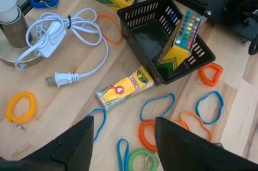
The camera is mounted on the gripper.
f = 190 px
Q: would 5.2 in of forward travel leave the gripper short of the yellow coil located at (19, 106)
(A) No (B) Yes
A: B
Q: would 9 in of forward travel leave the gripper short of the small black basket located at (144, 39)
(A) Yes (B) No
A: A
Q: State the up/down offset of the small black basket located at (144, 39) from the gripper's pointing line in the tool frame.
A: up 0.7 in
